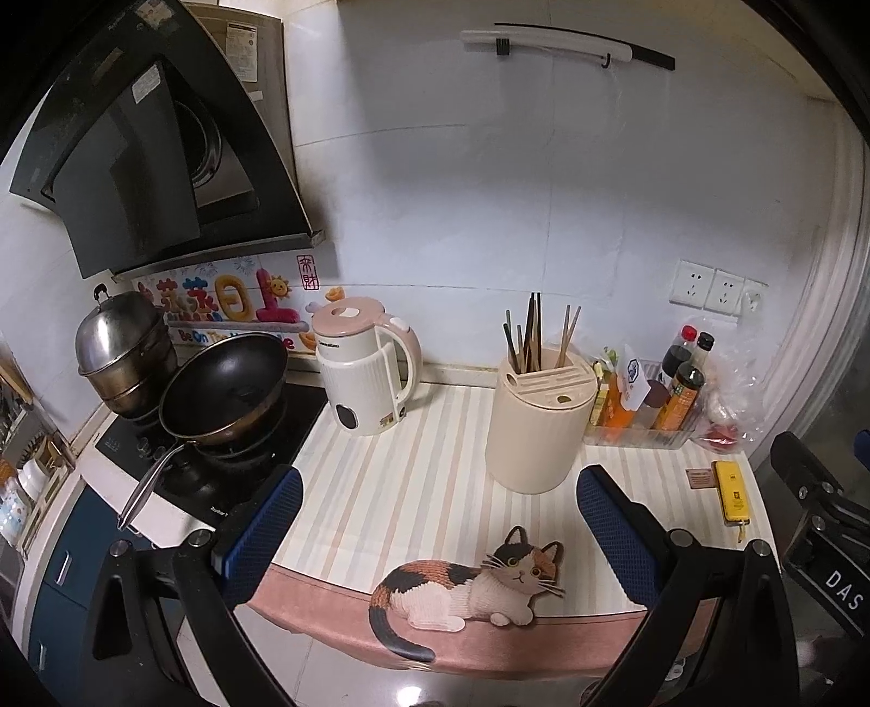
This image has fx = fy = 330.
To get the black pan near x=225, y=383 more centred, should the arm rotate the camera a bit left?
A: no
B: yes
B
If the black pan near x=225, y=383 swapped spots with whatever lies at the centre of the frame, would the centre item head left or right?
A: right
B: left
B
